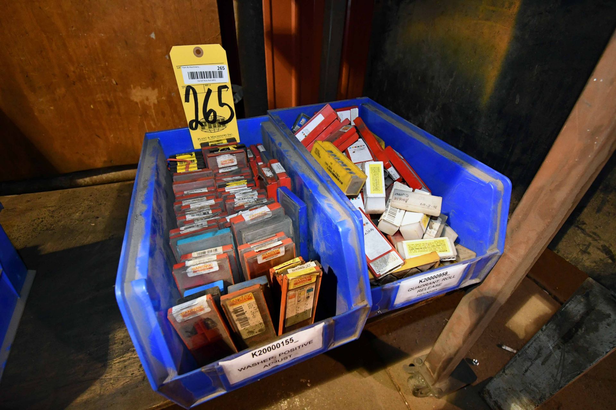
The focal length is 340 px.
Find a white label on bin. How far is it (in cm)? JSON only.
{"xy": [274, 354], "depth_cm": 33.8}
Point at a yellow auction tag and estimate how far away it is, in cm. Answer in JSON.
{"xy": [206, 92], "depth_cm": 49.1}
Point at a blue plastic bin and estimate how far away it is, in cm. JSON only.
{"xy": [444, 181], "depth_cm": 49.8}
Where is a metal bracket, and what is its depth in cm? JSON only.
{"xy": [441, 387], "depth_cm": 57.4}
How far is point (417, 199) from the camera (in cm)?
48.1
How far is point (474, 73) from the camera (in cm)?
58.3
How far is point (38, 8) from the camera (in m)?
0.67
